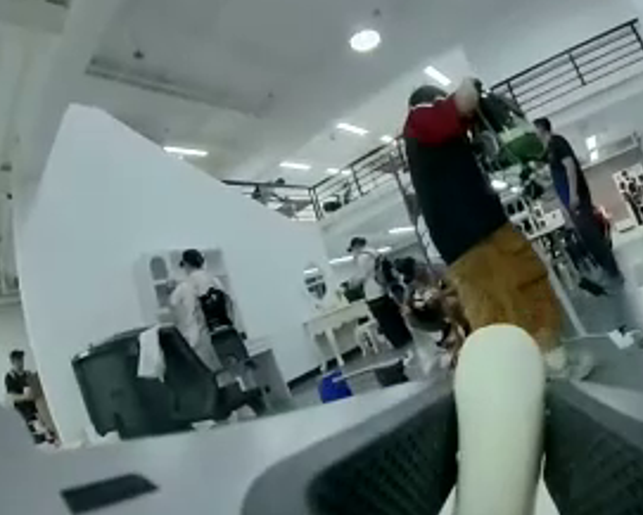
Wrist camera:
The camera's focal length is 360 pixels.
Q: dist the point at (506,117) to the point at (549,70)?
1: 11 feet
2: 17 feet
3: 7 feet
A: 2
Q: Depth estimate for the point at (506,117), please.
1: 9 feet
2: 4 feet
A: 2
Q: How far apart are the point at (195,145) and the point at (508,404) in real space, point to point?
1: 31 feet
2: 53 feet
A: 1
Q: Checking: how far is the point at (549,70) from my camera right now?
1: 15 feet
2: 23 feet
A: 1
Q: Camera distance of the point at (285,3)?
1: 9 feet
2: 4 feet
3: 17 feet
4: 33 feet
A: 3
Q: What depth would a depth sensor at the camera report for the point at (511,293)?
1: 8 feet
2: 4 feet
A: 2
Q: What's the distance from my viewpoint to the point at (195,145)?
1: 63 feet
2: 42 feet
3: 29 feet
4: 92 feet
A: 3
Q: The point at (629,103) — depth?
1: 4 feet
2: 13 feet
3: 9 feet
4: 6 feet
A: 2
